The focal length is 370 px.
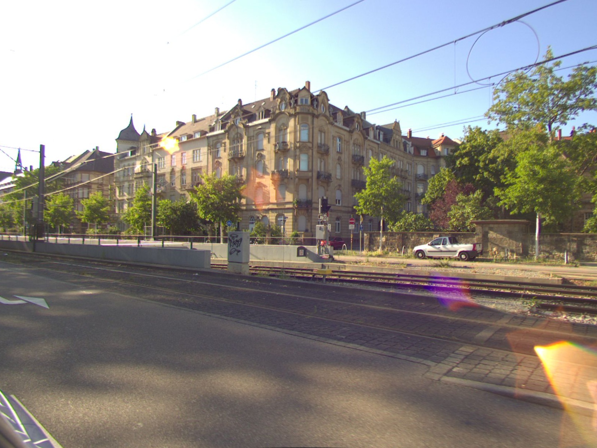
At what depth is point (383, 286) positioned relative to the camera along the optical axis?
12.4m

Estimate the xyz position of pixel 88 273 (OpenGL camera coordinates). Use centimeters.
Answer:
(-736, -170, -1320)

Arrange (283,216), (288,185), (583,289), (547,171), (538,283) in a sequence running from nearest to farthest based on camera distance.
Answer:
1. (583,289)
2. (538,283)
3. (547,171)
4. (283,216)
5. (288,185)

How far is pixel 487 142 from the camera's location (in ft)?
110

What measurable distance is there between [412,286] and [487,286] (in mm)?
2424

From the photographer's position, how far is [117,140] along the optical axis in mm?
76196

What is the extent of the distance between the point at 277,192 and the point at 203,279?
3661 cm

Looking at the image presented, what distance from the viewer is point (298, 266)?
19.7 meters

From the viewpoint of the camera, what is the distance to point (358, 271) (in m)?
16.5

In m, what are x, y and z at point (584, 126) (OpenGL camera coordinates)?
(19.57, 6.49, -25.10)

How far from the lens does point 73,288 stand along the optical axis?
31.6 feet

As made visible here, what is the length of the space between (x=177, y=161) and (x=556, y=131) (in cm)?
5398

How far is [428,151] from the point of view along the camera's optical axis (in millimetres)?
73389

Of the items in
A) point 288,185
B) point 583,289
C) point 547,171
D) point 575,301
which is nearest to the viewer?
point 575,301

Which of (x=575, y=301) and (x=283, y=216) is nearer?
(x=575, y=301)

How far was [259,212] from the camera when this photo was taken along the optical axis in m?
49.9

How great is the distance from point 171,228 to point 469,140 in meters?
39.4

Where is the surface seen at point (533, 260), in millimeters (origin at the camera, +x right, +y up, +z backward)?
(13835, -2075, -21620)

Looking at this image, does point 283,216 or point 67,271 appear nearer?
point 67,271

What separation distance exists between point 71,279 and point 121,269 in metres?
3.27

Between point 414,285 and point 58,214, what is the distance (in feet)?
245

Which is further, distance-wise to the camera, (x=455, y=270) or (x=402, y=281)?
(x=455, y=270)

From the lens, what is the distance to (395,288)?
39.5 feet
